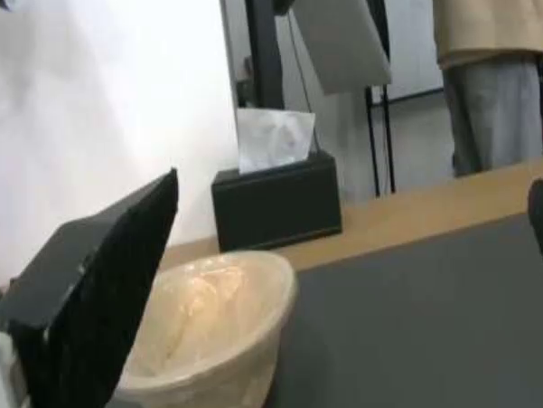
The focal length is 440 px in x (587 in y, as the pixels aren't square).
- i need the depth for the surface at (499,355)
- The depth is 35.6 centimeters.
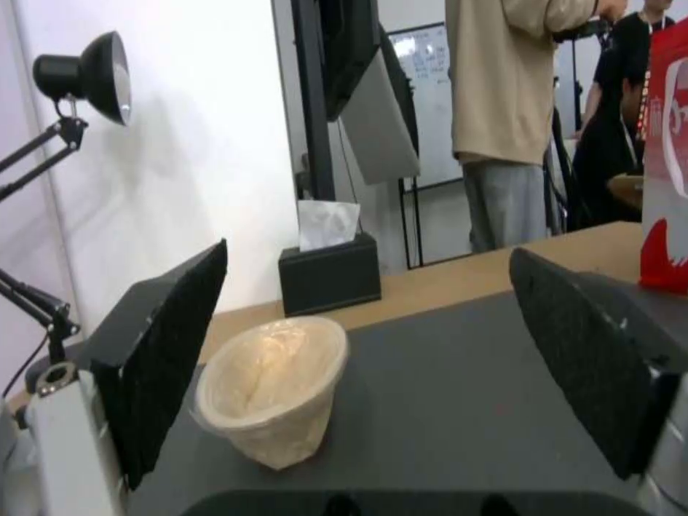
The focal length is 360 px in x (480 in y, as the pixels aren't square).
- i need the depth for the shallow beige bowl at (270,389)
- The depth is 40.8 centimeters.
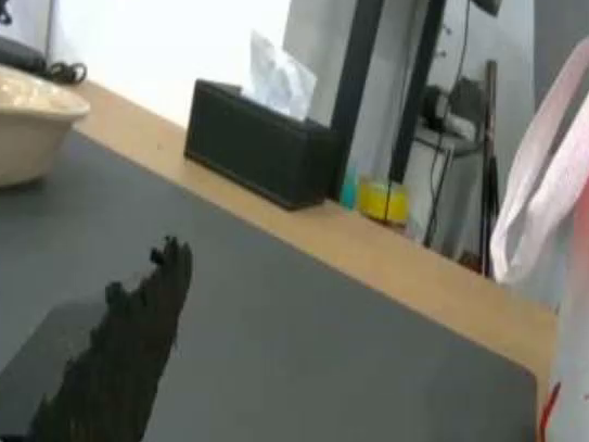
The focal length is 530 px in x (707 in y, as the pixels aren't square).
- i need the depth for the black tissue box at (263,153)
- The depth is 87.1 centimeters.
